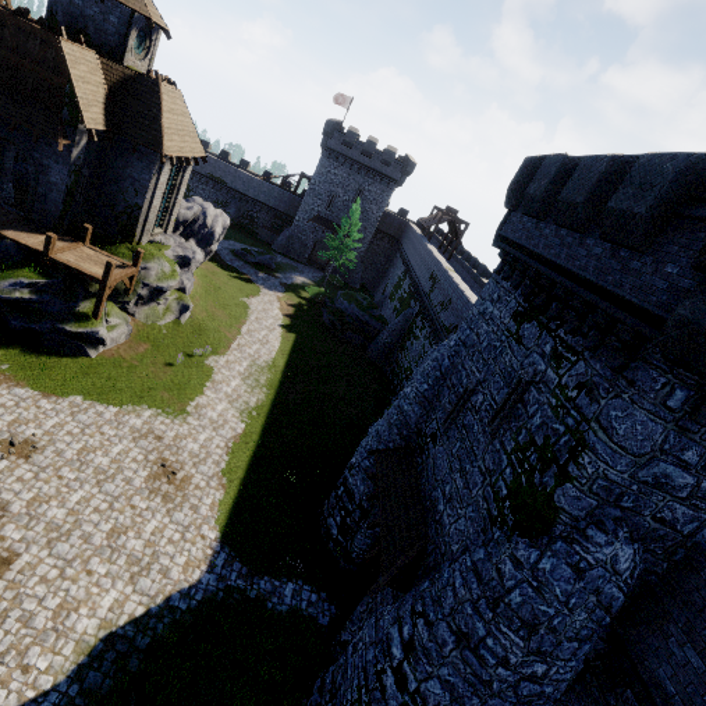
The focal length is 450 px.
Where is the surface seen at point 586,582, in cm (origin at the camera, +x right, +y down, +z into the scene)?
(437, 429, 896)

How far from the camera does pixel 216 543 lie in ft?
54.8

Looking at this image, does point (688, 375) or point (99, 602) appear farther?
point (99, 602)

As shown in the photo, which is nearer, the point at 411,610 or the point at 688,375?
the point at 688,375

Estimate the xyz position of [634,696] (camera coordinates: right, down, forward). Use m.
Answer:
(5.63, 6.90, 9.79)

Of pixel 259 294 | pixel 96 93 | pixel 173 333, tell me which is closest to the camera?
pixel 96 93

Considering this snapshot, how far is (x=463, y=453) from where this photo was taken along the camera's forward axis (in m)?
13.4

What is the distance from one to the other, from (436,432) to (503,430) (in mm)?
4028

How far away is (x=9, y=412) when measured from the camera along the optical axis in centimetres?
1682

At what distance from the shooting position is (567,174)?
42.6 feet

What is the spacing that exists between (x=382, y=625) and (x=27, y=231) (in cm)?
2353

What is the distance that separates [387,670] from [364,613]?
411 cm

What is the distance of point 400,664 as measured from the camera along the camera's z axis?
10897mm

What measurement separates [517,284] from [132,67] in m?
24.4

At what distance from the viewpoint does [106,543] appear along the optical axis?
47.7ft

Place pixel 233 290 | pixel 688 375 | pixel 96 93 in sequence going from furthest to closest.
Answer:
pixel 233 290 → pixel 96 93 → pixel 688 375

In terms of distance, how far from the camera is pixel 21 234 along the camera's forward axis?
20712mm

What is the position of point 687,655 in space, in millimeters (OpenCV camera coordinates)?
(5960, 5387, 8728)

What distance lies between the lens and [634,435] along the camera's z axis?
843cm

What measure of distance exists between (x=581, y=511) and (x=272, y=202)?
5650 centimetres

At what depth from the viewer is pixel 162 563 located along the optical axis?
15.0 m

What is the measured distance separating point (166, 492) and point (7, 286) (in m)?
11.8

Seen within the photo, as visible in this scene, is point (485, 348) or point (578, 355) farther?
point (485, 348)
